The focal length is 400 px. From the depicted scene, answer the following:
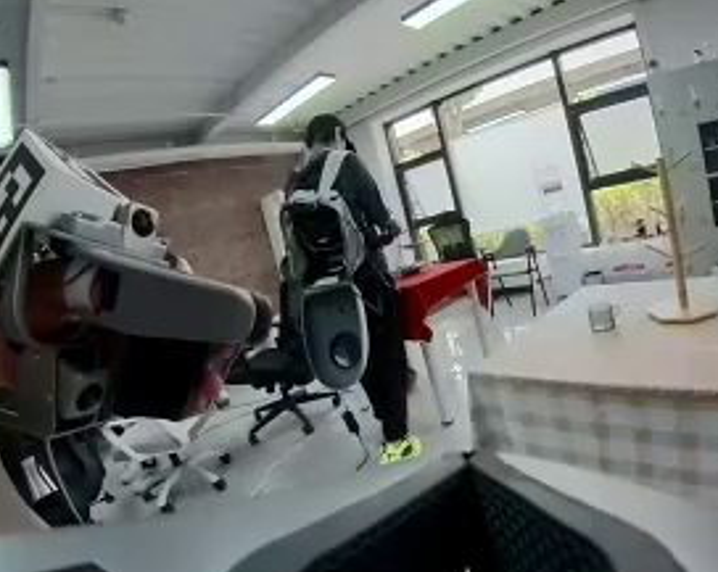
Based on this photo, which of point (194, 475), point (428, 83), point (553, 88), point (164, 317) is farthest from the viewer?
point (428, 83)

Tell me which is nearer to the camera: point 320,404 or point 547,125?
point 320,404

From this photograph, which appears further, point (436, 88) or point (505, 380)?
point (436, 88)

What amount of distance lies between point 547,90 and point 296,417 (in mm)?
3948

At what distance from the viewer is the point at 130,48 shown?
9.048ft

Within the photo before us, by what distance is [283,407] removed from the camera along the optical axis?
272.6cm

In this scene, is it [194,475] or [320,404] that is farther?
[320,404]

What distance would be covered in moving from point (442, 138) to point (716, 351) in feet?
15.80

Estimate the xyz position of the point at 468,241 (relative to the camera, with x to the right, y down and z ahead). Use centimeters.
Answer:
(132.2, -55.4, 475.7)

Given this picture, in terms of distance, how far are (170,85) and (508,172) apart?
363.9 centimetres

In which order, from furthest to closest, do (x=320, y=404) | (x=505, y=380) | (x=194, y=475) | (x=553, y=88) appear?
(x=553, y=88) > (x=320, y=404) > (x=194, y=475) > (x=505, y=380)

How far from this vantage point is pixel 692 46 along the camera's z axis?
7.464 ft

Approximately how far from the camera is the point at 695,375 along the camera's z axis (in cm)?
43.7

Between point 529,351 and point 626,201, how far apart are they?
3630mm

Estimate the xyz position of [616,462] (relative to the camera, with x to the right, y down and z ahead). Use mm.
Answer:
(410, 308, 544)

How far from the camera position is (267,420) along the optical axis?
275.3 centimetres

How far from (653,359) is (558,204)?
11.113ft

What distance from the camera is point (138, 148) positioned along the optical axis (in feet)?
15.18

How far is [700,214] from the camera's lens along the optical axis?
2.35 metres

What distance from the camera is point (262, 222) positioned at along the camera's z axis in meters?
5.46

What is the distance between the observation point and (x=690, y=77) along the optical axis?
2117 mm

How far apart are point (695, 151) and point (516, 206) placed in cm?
222.1

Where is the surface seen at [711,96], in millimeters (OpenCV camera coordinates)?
(2555, -1468, 2040)
